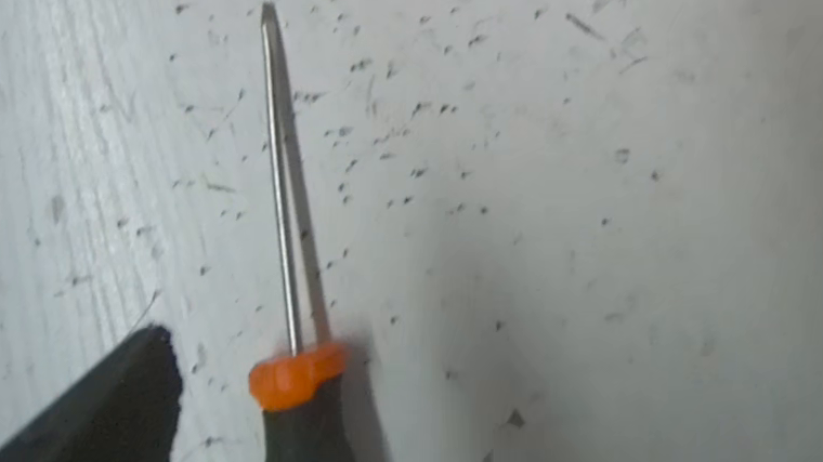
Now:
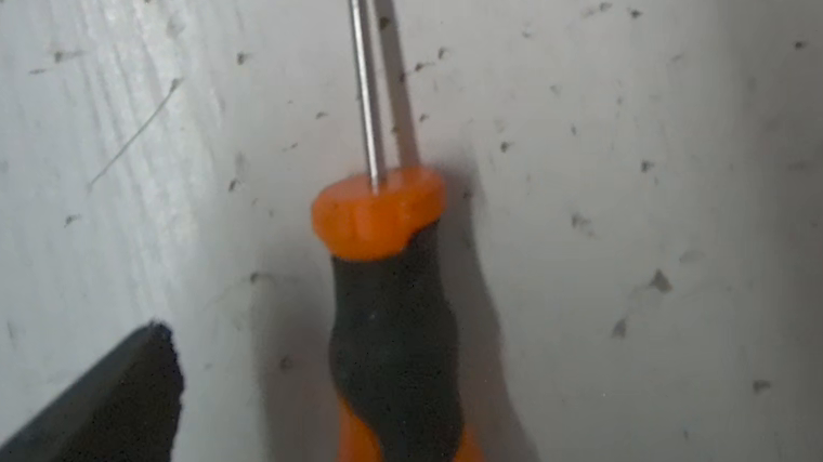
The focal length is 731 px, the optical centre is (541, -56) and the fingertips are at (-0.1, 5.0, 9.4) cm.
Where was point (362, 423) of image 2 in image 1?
out of view
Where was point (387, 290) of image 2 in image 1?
[300, 430]
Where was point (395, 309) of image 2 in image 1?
[306, 444]
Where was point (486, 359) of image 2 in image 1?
out of view
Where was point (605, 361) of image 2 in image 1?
out of view
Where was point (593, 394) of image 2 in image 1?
out of view
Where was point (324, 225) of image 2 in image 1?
[256, 386]
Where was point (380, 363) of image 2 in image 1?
out of view
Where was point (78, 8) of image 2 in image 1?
[90, 244]
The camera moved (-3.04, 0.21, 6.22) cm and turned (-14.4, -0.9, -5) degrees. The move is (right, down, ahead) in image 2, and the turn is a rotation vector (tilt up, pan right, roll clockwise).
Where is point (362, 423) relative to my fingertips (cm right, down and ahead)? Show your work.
In image 1: out of view, so can't triangulate
Depth by eye ≈ 10.2 cm
Right of the camera ≈ -2.5 cm
Down from the camera ≈ 6.3 cm
Offset = (right, down, depth) - fingertips = (-2.5, 6.3, 10.2) - (-0.1, 5.0, 9.4) = (-2.4, 1.3, 0.8) cm
If I closed now, would that point be between the fingertips? maybe
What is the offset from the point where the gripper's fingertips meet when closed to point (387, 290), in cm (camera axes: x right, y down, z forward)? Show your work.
In image 1: (300, 430)
Lens distortion: small, but non-square pixels can throw off triangulation
Depth by eye ≈ 10.2 cm
Right of the camera ≈ -2.2 cm
Down from the camera ≈ 4.5 cm
Offset = (right, down, depth) - fingertips = (-2.2, 4.5, 10.2) - (-0.1, 5.0, 9.4) = (-2.1, -0.5, 0.8) cm
If I closed now, would that point be between the fingertips? maybe
